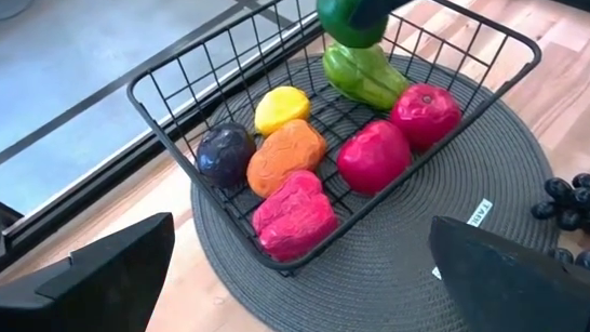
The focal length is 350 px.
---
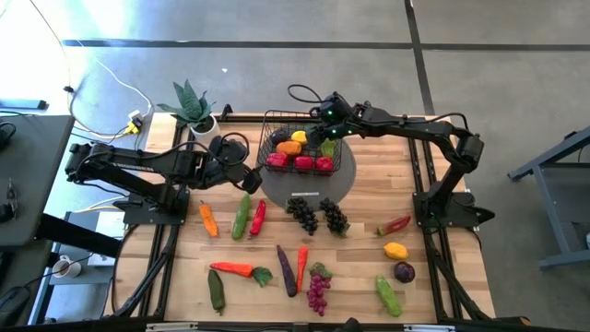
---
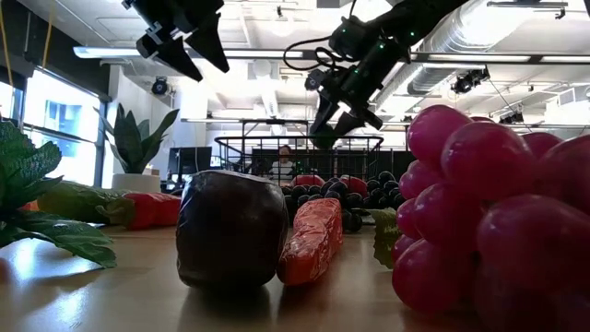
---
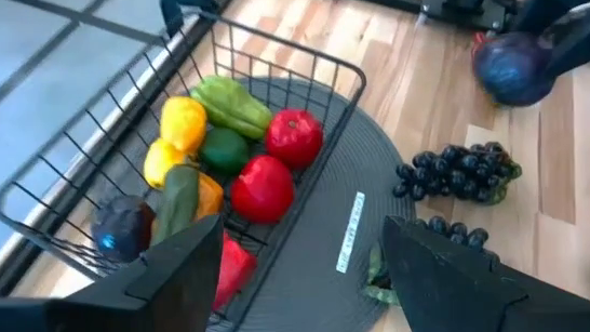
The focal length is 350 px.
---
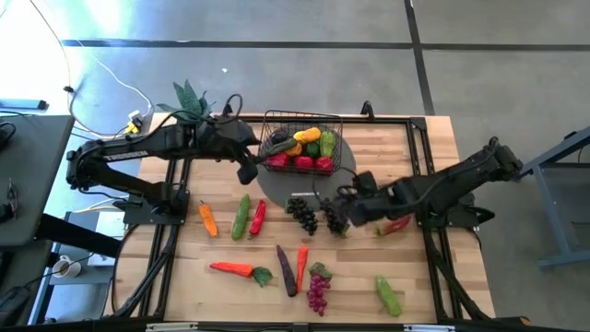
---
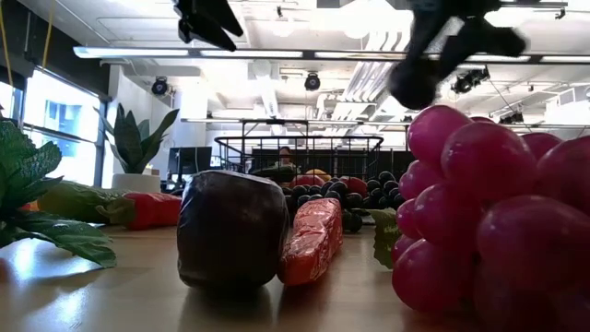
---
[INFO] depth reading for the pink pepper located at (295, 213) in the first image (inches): 11.5
